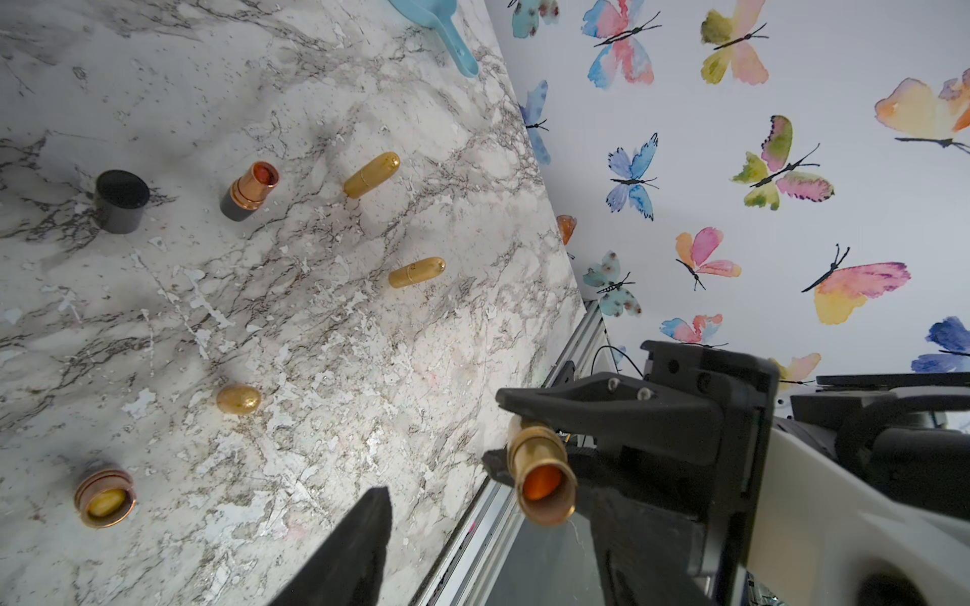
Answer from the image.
Measured from the fingertips in the gripper frame, the black cap located at 120,200 lies 194mm to the left, 55mm up and 121mm forward.
Ignoring sideways offset, the open black-and-copper lipstick is ahead of the fingertips along the gripper's axis by 169mm.
To point right at the open black-and-copper lipstick, I need to shift 158mm to the left and 52mm up.
Centering the tool tip on the small gold cap located at 239,400 calls for a sideways translation of 161mm to the left.
Ignoring sideways offset, the small gold cap located at 239,400 is ahead of the fingertips along the gripper's axis by 108mm.
